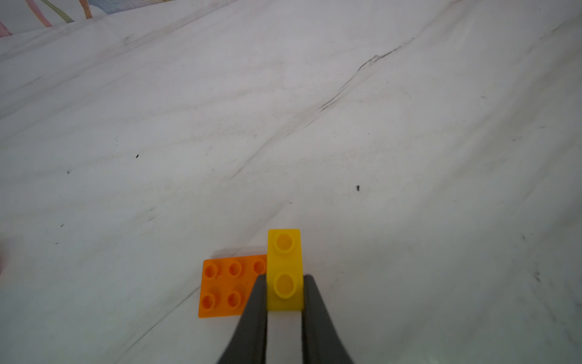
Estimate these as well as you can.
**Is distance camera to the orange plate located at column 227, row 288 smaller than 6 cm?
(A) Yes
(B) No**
B

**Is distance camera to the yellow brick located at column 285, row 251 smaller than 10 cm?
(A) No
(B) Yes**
B

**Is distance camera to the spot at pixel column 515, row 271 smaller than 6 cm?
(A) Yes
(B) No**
B

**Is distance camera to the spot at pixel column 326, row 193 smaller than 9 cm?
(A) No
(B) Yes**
A

